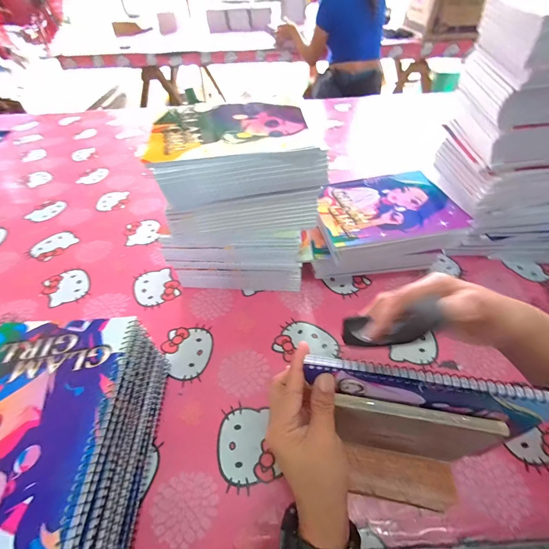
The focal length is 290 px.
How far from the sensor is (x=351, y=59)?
1507 mm

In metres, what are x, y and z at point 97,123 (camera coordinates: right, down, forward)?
(-0.600, -0.511, 0.997)

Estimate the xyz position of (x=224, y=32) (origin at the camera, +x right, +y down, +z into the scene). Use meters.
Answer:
(-0.377, -1.815, 2.213)

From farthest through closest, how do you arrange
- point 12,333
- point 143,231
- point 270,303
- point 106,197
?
point 106,197
point 143,231
point 270,303
point 12,333

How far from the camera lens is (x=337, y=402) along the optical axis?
256mm

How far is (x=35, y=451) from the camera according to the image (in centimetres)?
24.1

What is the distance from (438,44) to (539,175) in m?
1.885

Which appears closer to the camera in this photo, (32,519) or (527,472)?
(32,519)

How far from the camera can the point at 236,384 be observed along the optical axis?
0.388 metres

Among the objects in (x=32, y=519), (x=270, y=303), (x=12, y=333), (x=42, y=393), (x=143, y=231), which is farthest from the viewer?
(x=143, y=231)

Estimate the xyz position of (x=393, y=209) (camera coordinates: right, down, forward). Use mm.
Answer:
(180, -99, 447)

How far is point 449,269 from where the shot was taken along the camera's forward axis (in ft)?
1.671

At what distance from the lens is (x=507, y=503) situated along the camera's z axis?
0.978 ft

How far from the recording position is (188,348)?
1.389 ft

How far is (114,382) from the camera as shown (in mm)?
277

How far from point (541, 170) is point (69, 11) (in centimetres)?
266.4

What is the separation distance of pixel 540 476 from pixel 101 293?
631 millimetres

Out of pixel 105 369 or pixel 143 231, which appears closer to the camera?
pixel 105 369

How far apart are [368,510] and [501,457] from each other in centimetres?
16.0

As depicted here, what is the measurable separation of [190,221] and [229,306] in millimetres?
152

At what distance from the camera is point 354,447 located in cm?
32.8

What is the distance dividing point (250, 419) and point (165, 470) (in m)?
0.105

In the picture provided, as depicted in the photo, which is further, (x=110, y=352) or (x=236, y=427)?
(x=236, y=427)
